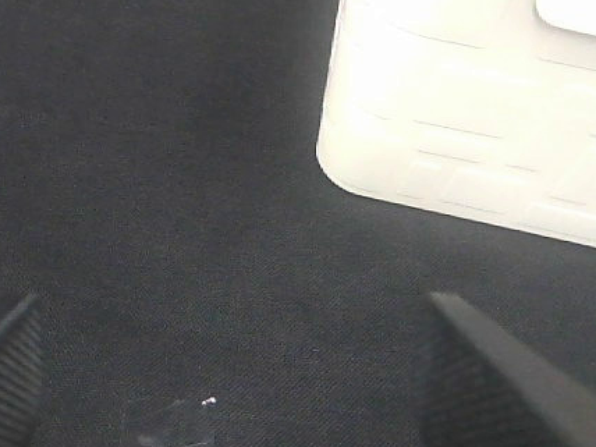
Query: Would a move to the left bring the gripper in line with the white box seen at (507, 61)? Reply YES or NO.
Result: NO
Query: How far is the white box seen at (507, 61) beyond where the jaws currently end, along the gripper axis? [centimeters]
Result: The remaining forward travel before the fingers are even with the white box seen at (507, 61) is 21.7 centimeters.
